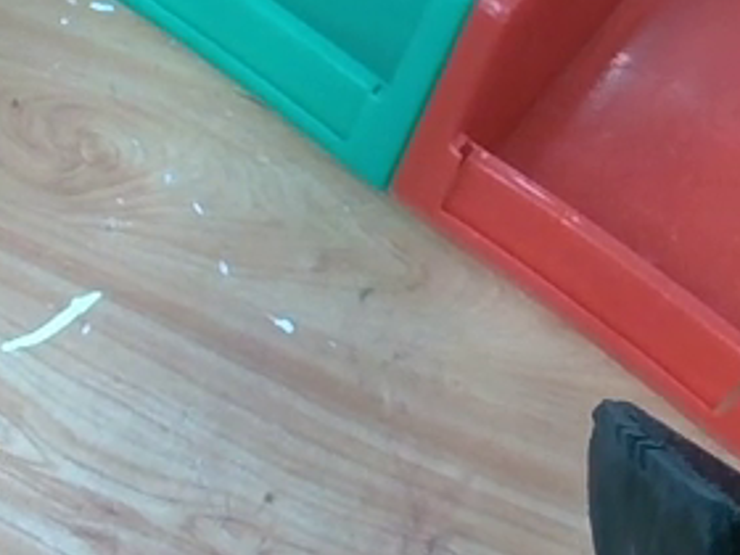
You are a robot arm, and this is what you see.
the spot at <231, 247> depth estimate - 34.6 centimetres
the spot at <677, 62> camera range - 34.4 centimetres
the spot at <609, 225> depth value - 33.3 centimetres
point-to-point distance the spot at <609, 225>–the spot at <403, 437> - 8.6 centimetres
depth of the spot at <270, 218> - 34.7 centimetres
